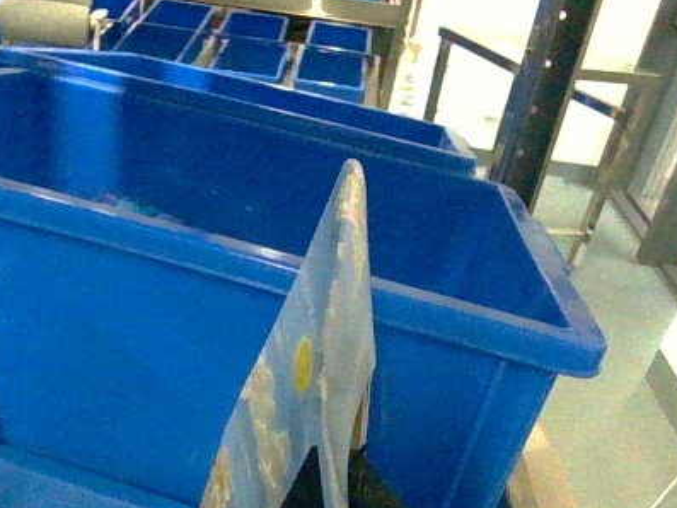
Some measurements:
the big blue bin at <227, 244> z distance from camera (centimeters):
29.7
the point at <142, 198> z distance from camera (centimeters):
67.8
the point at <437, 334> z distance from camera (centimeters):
29.3
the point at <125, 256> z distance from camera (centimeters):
30.7
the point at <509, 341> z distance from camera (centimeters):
29.2
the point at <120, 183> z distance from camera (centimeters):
67.7
